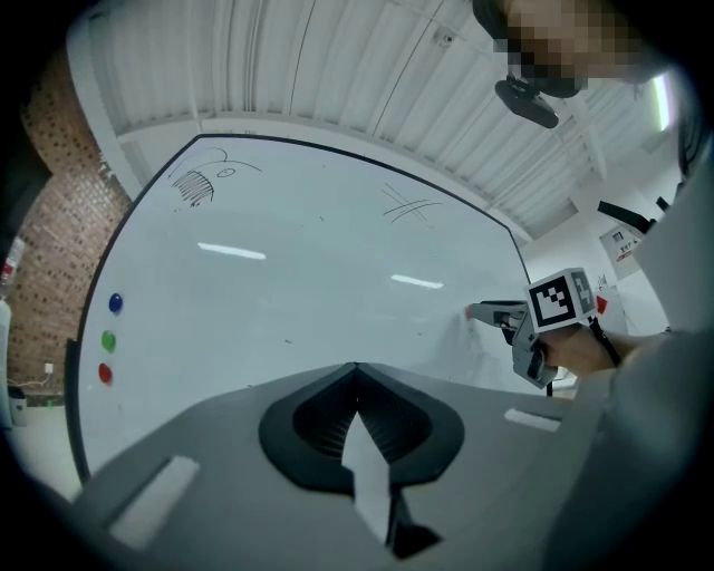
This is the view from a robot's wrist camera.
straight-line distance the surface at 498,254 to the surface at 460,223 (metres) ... 0.180
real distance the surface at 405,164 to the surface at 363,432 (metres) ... 1.961
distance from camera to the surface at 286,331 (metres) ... 0.199
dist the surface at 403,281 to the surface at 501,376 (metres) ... 0.320
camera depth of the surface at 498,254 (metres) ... 0.453
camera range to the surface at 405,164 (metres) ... 1.462
